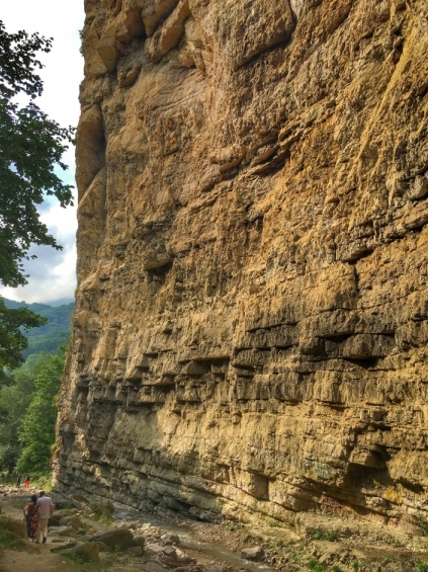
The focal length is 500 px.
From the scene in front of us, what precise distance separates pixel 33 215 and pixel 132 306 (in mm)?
9598

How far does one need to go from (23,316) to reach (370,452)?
9.14m

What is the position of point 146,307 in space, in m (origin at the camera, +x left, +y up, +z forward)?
(3.02, -0.94, 22.35)

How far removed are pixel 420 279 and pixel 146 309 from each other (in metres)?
14.2

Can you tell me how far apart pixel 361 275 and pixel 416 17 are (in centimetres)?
599

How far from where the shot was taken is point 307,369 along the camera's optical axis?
1266 cm

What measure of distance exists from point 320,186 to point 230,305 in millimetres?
4986

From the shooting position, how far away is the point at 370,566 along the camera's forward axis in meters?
9.17

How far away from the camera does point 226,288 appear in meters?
17.4

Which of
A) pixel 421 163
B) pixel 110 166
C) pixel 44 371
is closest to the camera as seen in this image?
pixel 421 163

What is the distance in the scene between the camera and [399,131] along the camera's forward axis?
11.2 meters

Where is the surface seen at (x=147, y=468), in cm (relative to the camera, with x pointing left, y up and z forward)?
(260, -709, 1960)

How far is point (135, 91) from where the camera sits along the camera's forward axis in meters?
25.7

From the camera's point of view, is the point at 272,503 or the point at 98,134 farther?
the point at 98,134

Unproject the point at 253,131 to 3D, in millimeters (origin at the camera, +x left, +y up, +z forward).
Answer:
(-1334, 5234, 16944)

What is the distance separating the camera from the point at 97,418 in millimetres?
24469

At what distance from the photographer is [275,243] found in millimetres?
15209

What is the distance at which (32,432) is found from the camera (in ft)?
117

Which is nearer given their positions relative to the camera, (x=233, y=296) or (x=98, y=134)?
(x=233, y=296)

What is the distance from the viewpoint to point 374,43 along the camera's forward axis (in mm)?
12832

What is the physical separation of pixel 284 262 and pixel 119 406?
12.5 meters

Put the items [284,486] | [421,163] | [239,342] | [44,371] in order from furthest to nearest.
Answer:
[44,371], [239,342], [284,486], [421,163]

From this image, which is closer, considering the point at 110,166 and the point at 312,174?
the point at 312,174
